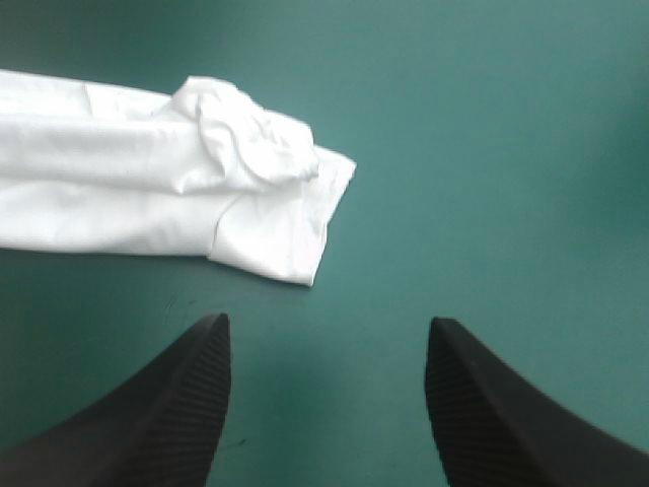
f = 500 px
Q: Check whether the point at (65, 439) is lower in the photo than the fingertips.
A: yes
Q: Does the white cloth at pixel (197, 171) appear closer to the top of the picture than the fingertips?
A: yes
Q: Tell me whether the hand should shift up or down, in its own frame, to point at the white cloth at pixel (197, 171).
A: down
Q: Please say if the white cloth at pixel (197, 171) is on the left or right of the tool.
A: left
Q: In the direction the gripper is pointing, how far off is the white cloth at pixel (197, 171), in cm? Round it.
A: 27 centimetres
